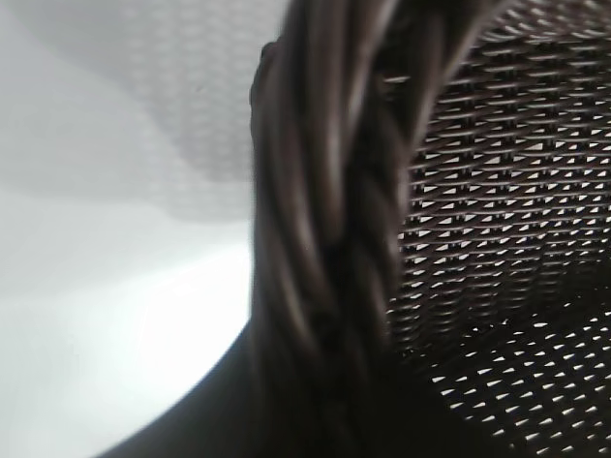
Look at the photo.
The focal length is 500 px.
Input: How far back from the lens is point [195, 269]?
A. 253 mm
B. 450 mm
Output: A.
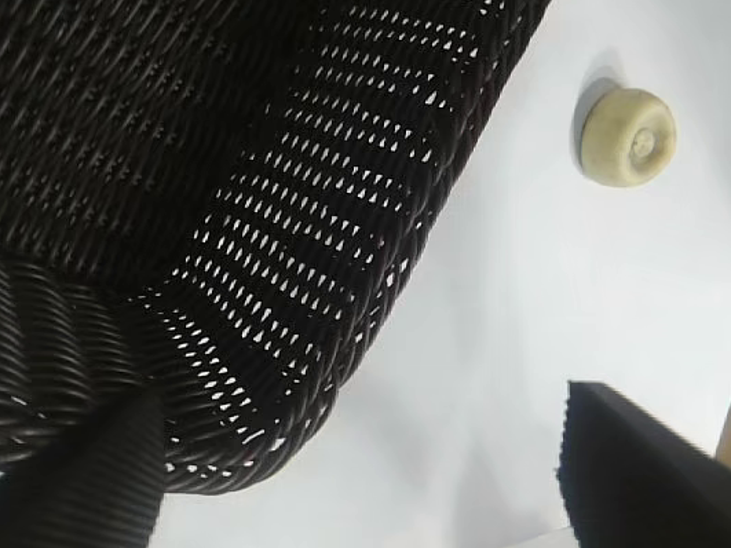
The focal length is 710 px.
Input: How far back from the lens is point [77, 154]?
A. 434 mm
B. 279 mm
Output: B.
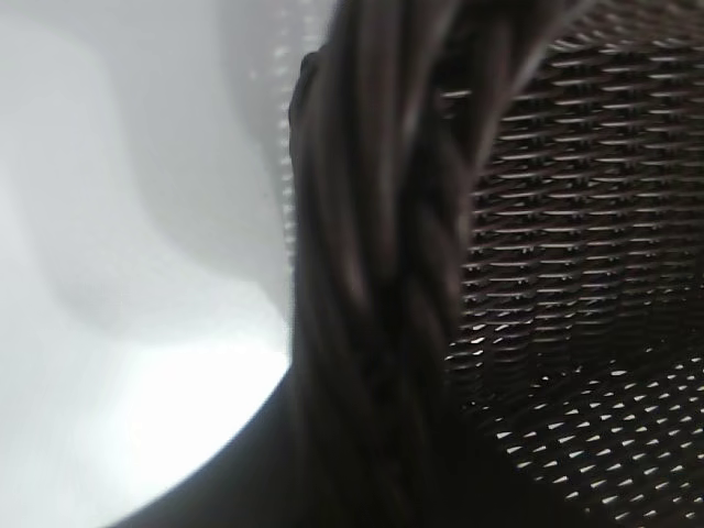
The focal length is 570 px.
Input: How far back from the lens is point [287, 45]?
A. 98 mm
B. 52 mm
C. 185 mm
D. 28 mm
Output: C.
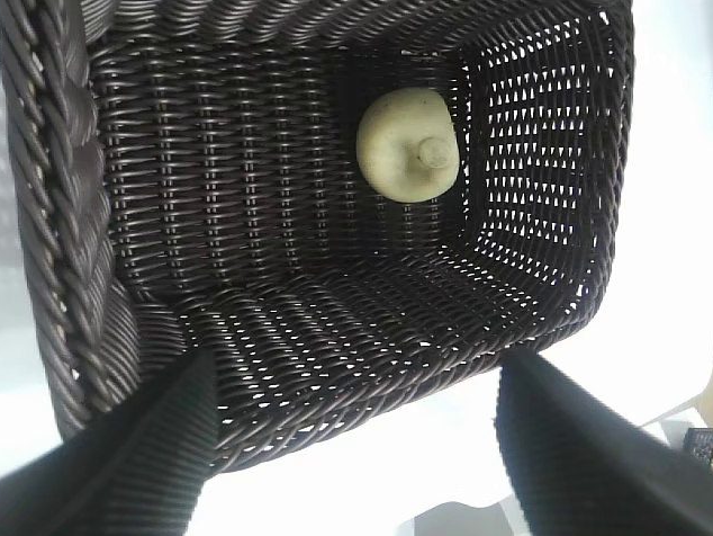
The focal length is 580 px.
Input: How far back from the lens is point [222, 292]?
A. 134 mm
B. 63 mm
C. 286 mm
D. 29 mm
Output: C.
